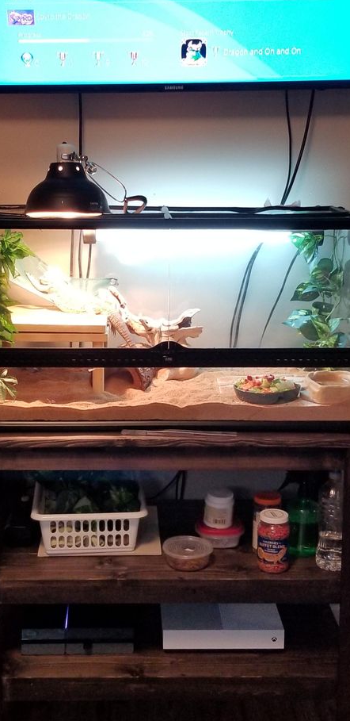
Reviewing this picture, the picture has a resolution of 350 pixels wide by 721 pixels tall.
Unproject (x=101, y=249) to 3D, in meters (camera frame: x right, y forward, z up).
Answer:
(-0.16, 1.75, 0.23)

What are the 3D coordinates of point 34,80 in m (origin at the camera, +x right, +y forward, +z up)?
(-0.33, 1.92, 0.65)

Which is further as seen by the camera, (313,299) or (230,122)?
(230,122)

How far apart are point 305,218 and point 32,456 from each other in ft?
2.44

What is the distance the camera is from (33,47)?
1.90m

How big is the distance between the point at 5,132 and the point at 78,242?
1.30 ft

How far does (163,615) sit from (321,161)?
3.89ft

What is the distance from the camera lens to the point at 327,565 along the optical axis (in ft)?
6.06

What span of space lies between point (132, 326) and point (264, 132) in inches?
26.9

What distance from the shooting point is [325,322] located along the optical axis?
1.74 metres

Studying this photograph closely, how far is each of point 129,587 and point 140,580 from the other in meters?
0.03

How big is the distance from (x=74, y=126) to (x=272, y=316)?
741 mm

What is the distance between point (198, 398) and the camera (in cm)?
175

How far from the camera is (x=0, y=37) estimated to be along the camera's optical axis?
6.21ft

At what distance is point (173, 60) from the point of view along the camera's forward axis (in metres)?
1.92

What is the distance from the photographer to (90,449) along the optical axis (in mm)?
1729

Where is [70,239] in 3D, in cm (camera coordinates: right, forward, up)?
(-24, 188, 28)

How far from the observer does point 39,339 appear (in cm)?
170

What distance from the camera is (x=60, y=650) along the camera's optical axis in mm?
1878
